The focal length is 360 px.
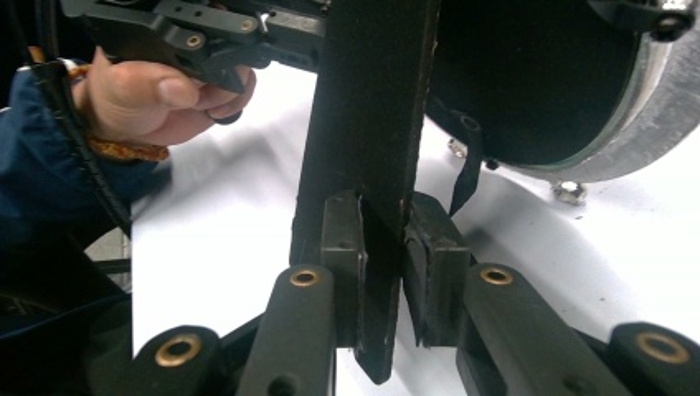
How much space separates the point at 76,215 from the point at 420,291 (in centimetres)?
32.3

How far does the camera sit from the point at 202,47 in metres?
0.153

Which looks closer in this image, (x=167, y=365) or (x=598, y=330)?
(x=167, y=365)

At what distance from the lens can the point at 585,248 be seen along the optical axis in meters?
0.135

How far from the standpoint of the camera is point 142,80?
17.5cm

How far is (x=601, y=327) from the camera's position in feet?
0.389

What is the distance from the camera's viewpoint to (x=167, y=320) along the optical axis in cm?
20.7

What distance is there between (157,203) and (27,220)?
0.314 ft

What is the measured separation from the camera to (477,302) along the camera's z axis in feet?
0.202

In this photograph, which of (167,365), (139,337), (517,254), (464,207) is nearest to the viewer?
(167,365)

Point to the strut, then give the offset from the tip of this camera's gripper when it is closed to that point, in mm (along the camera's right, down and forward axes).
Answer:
[372, 99], offset (-3, -34, -21)

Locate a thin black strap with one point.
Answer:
(469, 165)

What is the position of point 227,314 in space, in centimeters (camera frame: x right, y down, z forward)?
(-6.5, 6.2, 19.1)

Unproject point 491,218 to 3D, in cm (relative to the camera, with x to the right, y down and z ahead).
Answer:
(6.4, 0.9, 15.9)

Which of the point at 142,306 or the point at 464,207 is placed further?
the point at 142,306

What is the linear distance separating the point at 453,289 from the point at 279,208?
6.50 inches

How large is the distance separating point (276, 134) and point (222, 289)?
127mm

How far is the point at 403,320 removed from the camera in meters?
0.147

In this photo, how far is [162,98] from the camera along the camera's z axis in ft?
0.578
